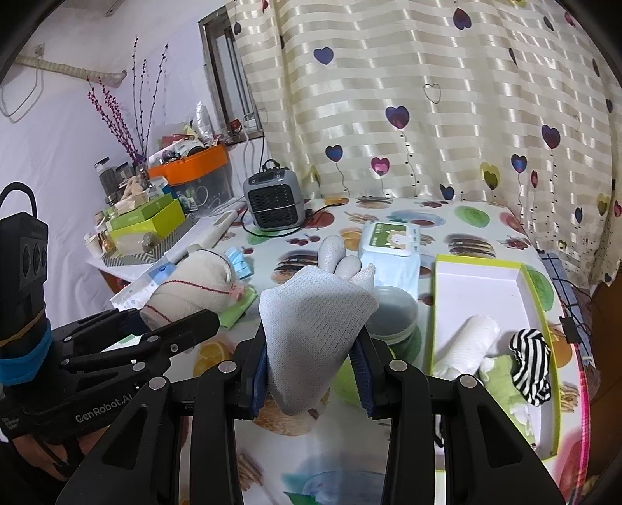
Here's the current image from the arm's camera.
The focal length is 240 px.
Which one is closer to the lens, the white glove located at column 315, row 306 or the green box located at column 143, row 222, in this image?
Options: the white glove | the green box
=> the white glove
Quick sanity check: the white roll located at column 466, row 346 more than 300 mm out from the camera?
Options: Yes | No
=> No
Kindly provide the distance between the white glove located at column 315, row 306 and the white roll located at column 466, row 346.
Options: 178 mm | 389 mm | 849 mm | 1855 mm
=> 178 mm
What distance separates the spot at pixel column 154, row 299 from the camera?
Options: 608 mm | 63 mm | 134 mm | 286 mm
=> 134 mm
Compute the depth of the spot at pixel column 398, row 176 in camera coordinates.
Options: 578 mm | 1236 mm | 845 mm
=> 578 mm
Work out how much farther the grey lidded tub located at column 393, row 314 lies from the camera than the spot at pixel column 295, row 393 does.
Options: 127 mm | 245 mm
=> 127 mm
